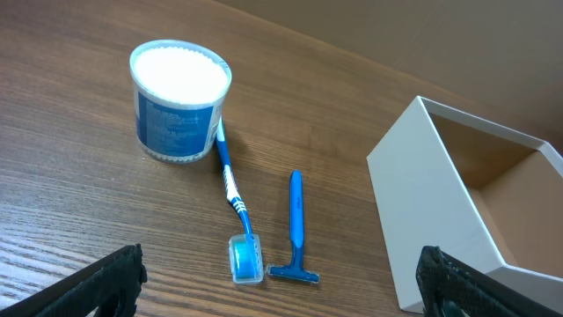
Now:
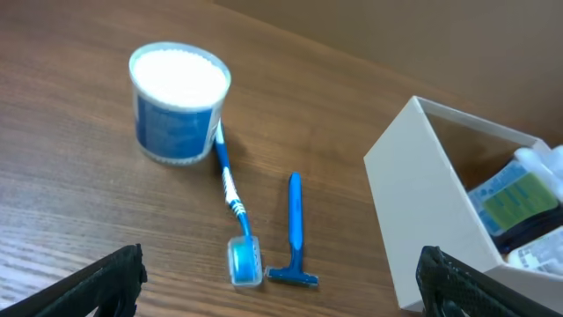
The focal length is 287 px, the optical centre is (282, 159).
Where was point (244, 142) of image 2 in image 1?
[245, 139]
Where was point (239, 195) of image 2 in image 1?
[240, 193]
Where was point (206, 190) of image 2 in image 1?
[207, 188]
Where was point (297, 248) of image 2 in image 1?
[298, 246]
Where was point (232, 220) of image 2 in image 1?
[233, 218]
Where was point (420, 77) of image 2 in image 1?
[421, 74]
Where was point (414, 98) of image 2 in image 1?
[418, 98]
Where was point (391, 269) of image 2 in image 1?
[392, 268]
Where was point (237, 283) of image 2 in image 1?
[238, 280]
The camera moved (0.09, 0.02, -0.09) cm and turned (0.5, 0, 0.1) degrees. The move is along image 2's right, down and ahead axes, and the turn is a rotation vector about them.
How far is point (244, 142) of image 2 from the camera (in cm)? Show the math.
Match in image 1: (245, 139)
Lens distortion: small
Without the rotation = (245, 139) rotated by (-0.5, 0, -0.1) degrees = (245, 142)
Parallax in x = 245 - 244 = 1 px, too small to triangulate
Depth by eye ≈ 32.1 cm
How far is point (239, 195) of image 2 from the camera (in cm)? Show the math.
Match in image 1: (240, 193)
Lens distortion: small
Without the rotation = (240, 193) rotated by (-0.5, 0, -0.1) degrees = (240, 196)
Parallax in x = 240 - 239 = 1 px, too small to triangulate
Depth by eye ≈ 27.2 cm
